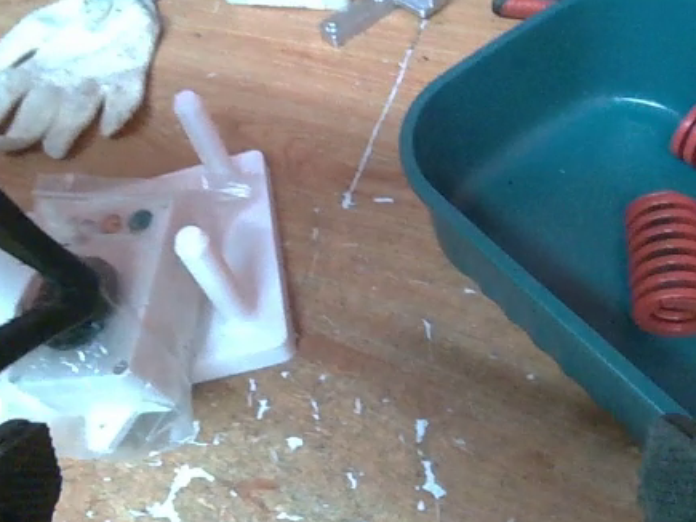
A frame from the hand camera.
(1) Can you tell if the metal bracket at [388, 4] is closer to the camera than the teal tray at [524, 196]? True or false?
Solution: false
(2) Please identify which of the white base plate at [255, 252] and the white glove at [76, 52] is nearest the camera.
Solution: the white base plate
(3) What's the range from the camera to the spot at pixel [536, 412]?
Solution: approx. 24.5cm
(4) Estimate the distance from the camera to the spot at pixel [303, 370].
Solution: approx. 27.3cm
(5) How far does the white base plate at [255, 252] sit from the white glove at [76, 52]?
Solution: approx. 25.1cm
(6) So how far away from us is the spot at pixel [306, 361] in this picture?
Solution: approx. 27.5cm
